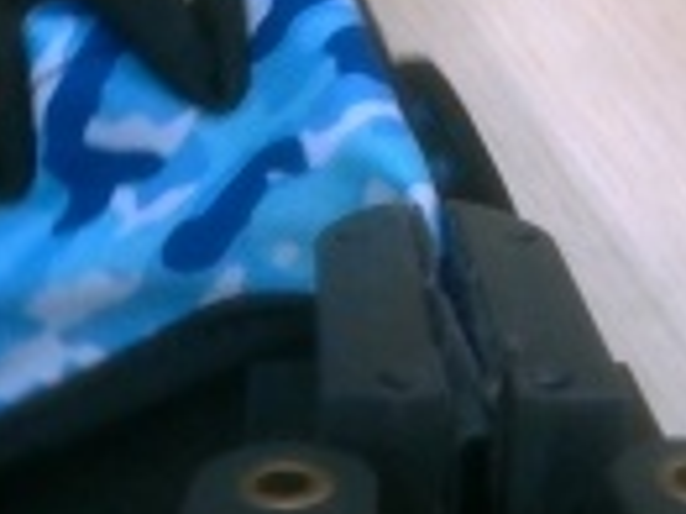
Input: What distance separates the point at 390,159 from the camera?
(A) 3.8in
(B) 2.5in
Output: A
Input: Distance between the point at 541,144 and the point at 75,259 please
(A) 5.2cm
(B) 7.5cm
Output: B
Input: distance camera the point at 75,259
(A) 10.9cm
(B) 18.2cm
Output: A
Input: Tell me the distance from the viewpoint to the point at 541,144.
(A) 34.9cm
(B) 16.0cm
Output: B
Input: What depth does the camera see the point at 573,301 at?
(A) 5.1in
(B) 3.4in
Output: B
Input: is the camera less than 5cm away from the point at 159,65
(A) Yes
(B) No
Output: B
